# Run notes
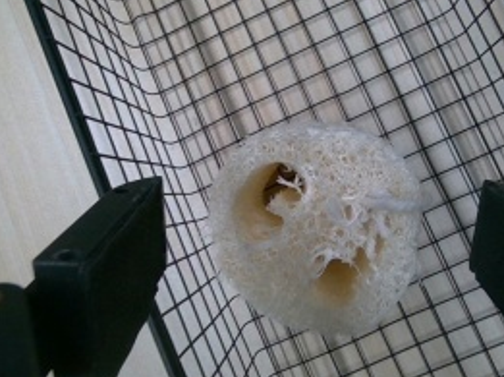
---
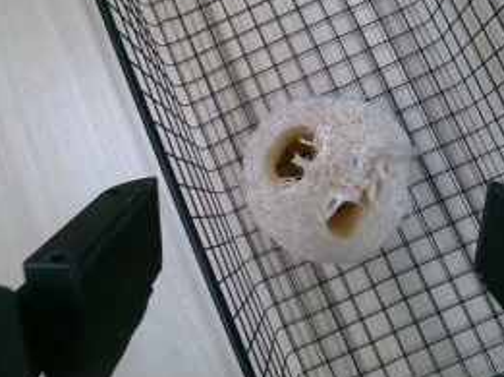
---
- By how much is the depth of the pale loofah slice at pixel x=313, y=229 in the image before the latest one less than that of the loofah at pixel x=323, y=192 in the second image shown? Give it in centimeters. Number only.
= 3.4
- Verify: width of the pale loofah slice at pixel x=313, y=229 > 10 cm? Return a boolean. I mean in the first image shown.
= False
